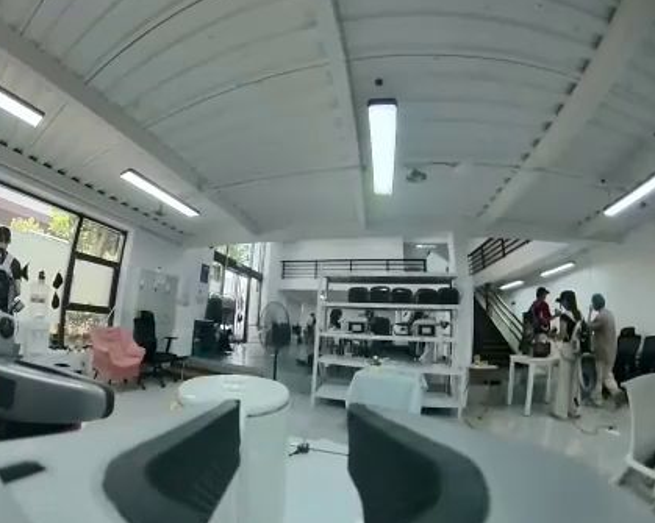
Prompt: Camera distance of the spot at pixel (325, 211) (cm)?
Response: 364.4 centimeters

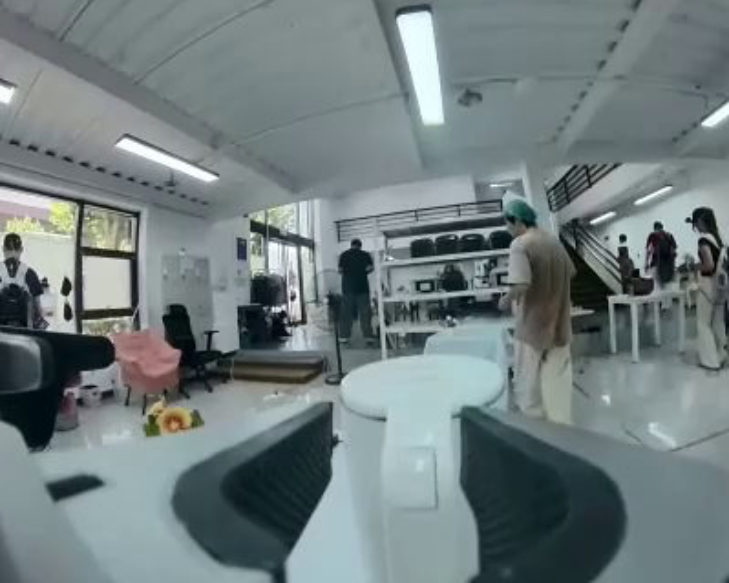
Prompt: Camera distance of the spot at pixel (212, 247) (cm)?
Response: 462.1 centimeters

